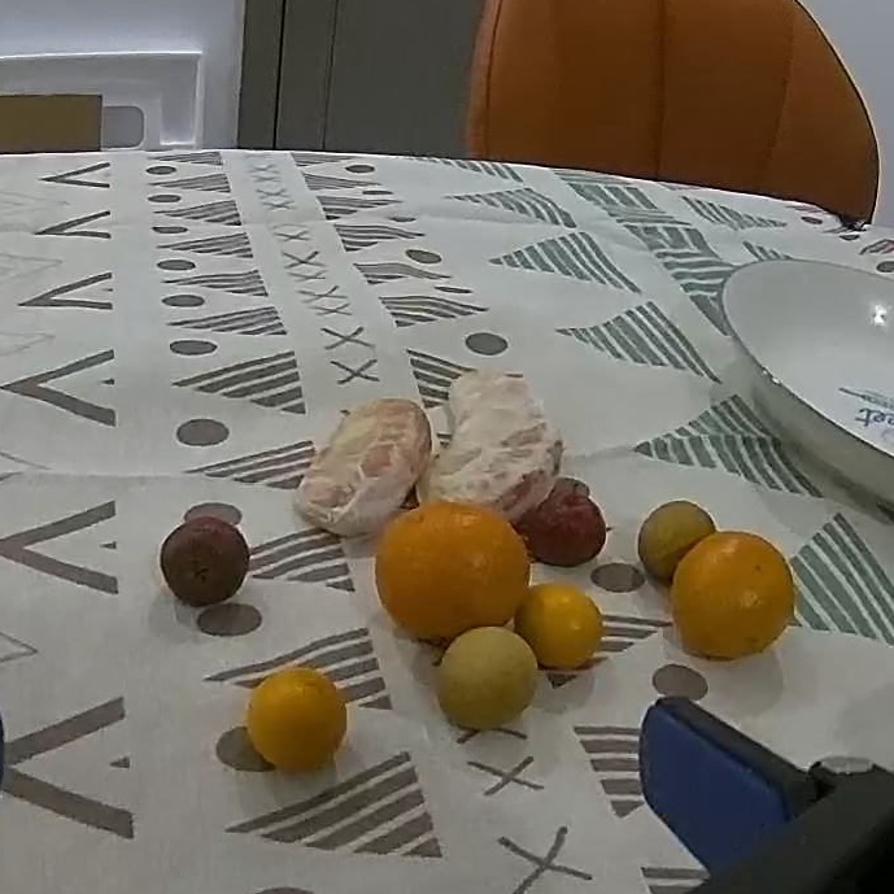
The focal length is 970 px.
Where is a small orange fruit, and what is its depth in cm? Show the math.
Position in the image: (295, 716)
Opposite edges: (295, 667), (295, 773)
Size in the image = 773 - 667 = 106 px
Actual size: about 2.6 cm
Depth = focal length * actual size / size in the image = 970 * 2.6 / 106 = 23.8 cm
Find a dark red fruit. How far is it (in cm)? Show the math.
Position in the image: (204, 561)
Opposite edges: (188, 510), (220, 603)
Size in the image = sqrt((220 - 188)^2 + (603 - 510)^2) = 98 px
Actual size: about 2.8 cm
Depth = focal length * actual size / size in the image = 970 * 2.8 / 98 = 27.7 cm
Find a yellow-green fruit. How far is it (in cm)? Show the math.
Position in the image: (487, 677)
Opposite edges: (439, 702), (533, 655)
Size in the image = sqrt((533 - 439)^2 + (702 - 655)^2) = 105 px
Actual size: about 2.7 cm
Depth = focal length * actual size / size in the image = 970 * 2.7 / 105 = 24.9 cm
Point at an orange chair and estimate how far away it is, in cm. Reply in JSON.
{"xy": [662, 65], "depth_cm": 87.2}
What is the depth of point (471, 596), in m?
0.256
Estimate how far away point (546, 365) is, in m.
0.404
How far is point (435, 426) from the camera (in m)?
0.369
